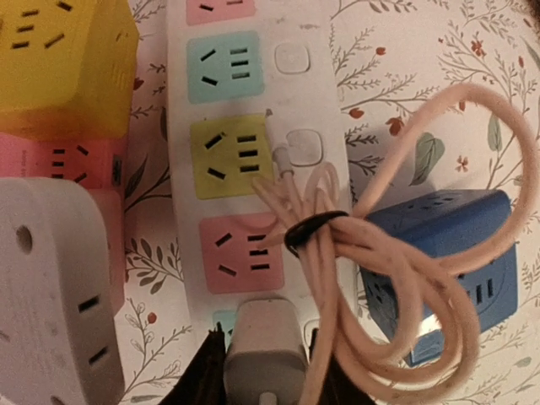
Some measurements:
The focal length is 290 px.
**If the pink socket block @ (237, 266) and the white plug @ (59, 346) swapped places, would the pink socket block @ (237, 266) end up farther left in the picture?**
yes

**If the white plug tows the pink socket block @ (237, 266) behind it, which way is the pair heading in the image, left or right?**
left

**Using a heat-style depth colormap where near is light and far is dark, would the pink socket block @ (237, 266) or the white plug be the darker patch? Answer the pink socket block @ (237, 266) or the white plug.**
the pink socket block

